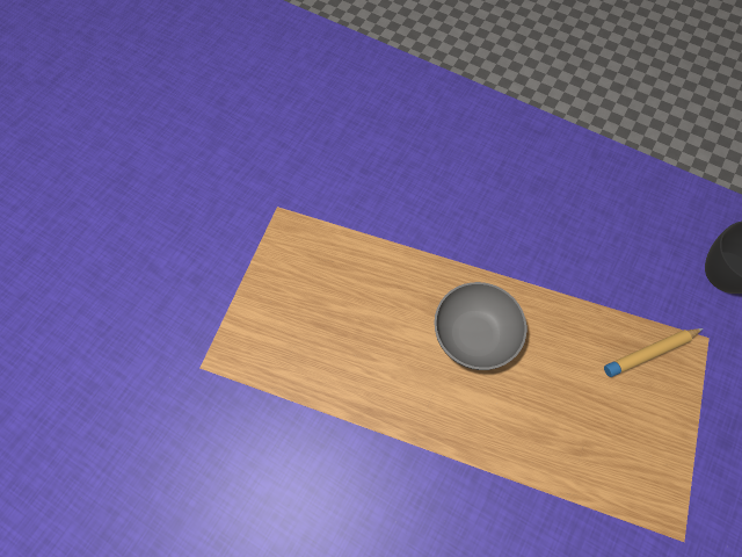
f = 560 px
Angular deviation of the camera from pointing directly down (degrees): 24
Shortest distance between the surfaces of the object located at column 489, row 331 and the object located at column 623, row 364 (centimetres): 11.6
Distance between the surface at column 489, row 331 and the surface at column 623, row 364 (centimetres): 17.6
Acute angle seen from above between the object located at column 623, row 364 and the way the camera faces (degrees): 70
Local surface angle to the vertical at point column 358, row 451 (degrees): 90
